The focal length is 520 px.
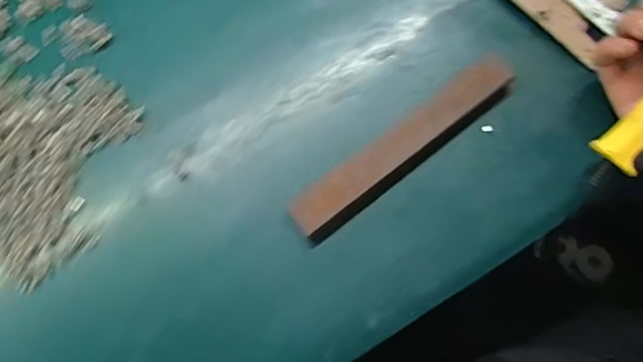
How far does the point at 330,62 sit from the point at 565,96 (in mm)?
186

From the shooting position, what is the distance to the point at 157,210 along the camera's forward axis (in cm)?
38.8

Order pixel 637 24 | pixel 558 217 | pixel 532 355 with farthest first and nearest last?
pixel 532 355, pixel 558 217, pixel 637 24

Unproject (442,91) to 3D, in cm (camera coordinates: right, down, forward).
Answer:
(9.3, -6.9, 39.9)

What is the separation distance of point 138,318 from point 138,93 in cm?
17.2

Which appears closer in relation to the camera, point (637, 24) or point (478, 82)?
point (637, 24)

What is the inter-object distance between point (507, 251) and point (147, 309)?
26.6 centimetres

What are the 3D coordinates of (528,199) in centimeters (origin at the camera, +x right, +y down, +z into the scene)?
(15.2, 1.3, 38.3)

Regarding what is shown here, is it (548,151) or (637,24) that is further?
(548,151)

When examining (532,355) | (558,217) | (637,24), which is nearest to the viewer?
(637,24)

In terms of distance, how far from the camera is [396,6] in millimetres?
426

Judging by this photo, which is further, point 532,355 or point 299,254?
point 532,355

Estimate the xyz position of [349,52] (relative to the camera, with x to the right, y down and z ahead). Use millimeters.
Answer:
(22, -104, 421)

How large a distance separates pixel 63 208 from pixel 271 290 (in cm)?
17.0

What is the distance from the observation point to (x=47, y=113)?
1.341 ft

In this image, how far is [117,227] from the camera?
0.388m

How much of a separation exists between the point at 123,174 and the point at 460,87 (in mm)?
266

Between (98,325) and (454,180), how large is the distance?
0.285 m

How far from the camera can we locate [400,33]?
42.3cm

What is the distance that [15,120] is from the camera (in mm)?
409

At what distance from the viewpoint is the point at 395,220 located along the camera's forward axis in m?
0.385

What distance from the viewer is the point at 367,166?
0.382 metres

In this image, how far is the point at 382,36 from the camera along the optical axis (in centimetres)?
42.5
